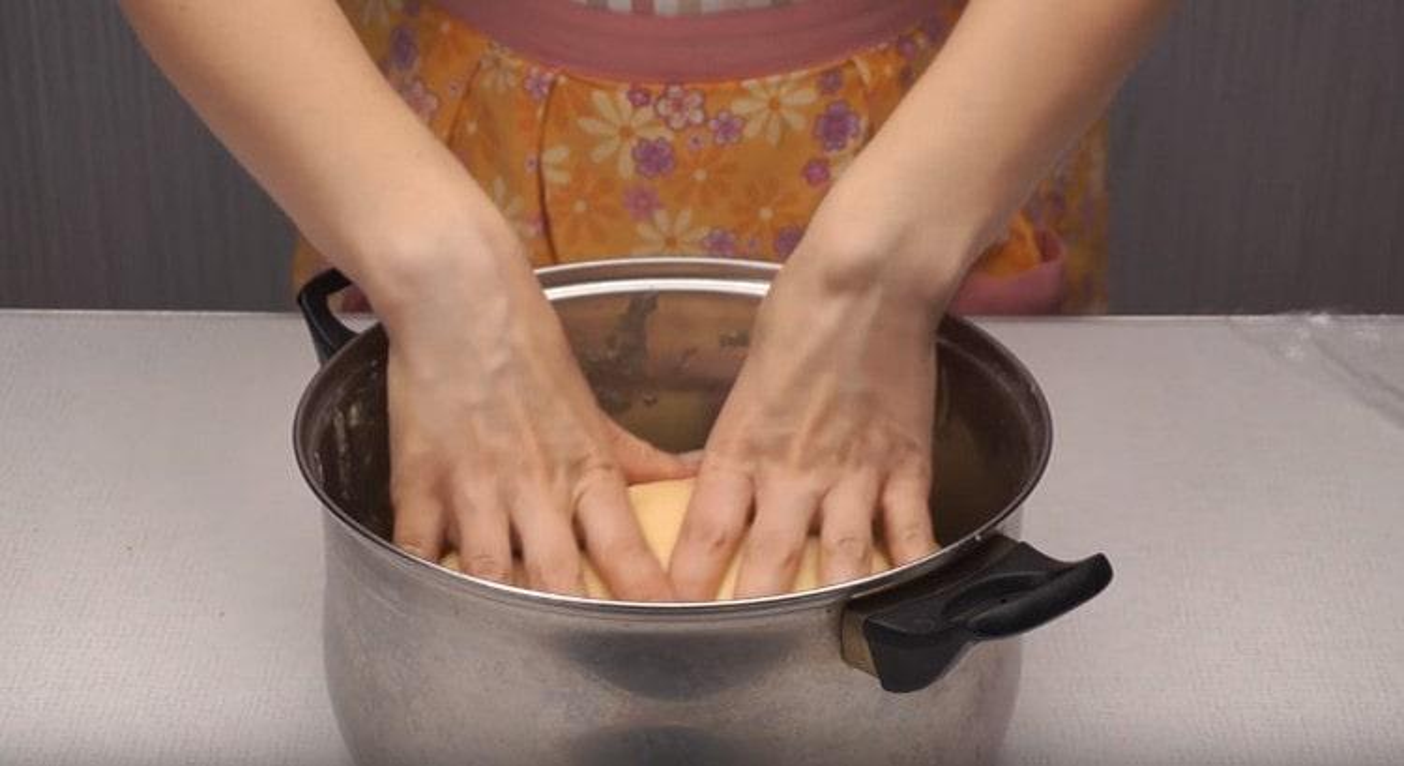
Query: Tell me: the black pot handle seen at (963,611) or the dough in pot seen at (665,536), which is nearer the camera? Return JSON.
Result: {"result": "black pot handle"}
